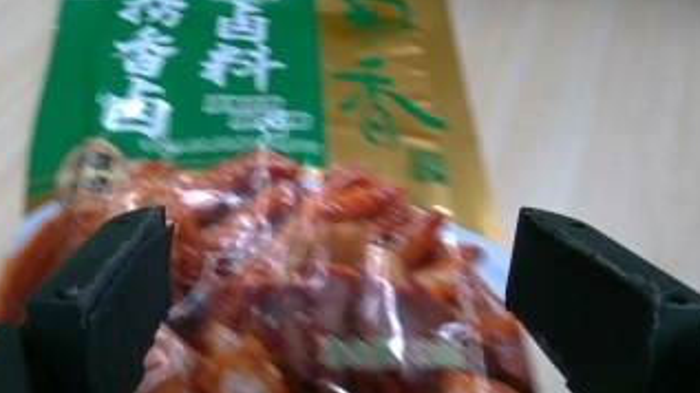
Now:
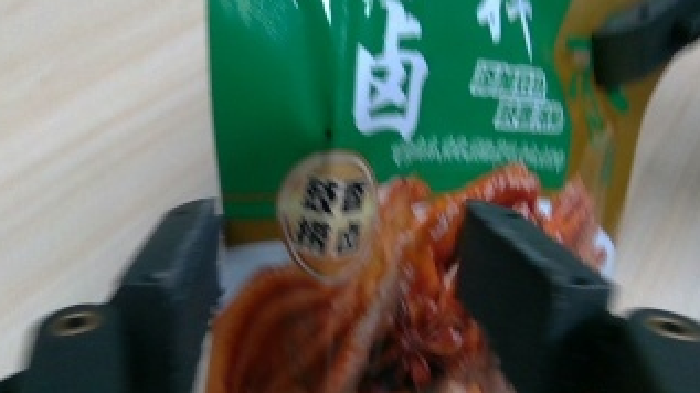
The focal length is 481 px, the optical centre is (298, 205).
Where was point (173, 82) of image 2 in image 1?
out of view
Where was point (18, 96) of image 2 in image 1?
out of view
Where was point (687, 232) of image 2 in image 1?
[568, 53]
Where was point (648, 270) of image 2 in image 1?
[532, 100]
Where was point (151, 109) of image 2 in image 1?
out of view
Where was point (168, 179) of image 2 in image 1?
out of view
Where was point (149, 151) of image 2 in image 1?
out of view
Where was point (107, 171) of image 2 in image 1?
out of view
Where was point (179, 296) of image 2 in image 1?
on the gripper
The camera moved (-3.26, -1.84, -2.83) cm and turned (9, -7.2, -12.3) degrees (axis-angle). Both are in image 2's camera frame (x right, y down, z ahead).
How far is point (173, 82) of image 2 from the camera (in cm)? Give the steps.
Match in image 1: out of view, so can't triangulate
Estimated depth ~ 26.0 cm
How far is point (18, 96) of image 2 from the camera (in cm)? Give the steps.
Match in image 1: out of view, so can't triangulate
Estimated depth ~ 24.7 cm
